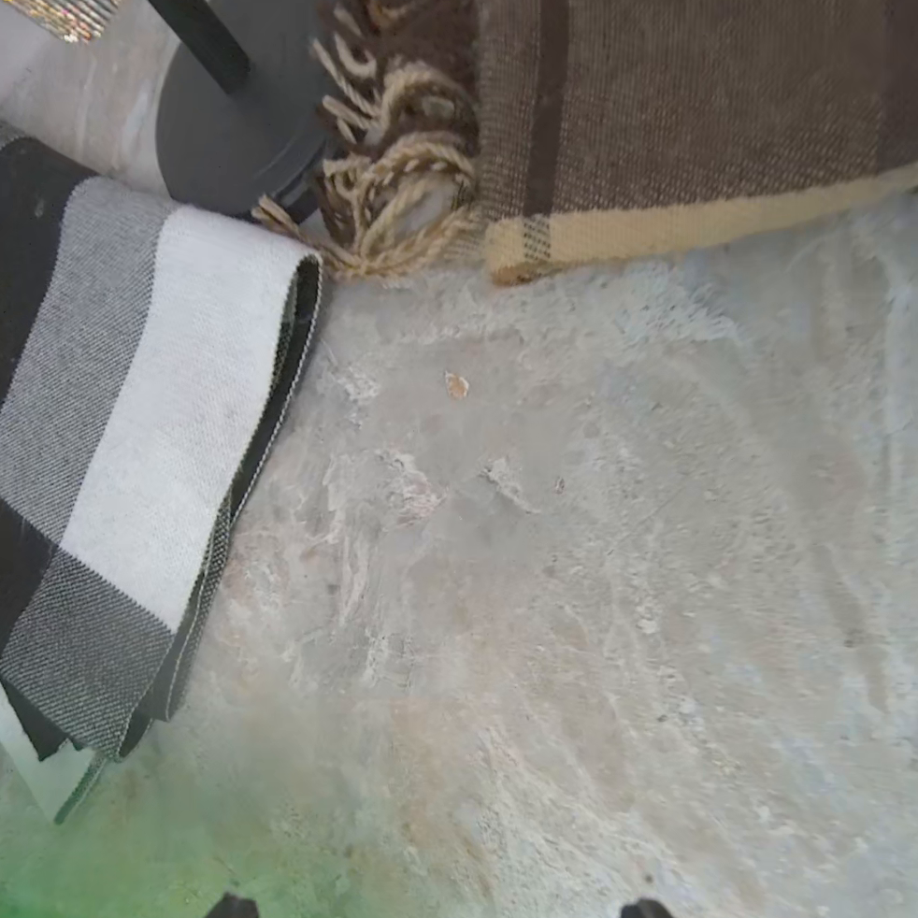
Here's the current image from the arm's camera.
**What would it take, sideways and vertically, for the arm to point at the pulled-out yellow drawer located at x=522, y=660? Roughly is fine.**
The camera can't see the pulled-out yellow drawer from here.

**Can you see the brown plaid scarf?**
yes

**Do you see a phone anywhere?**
no

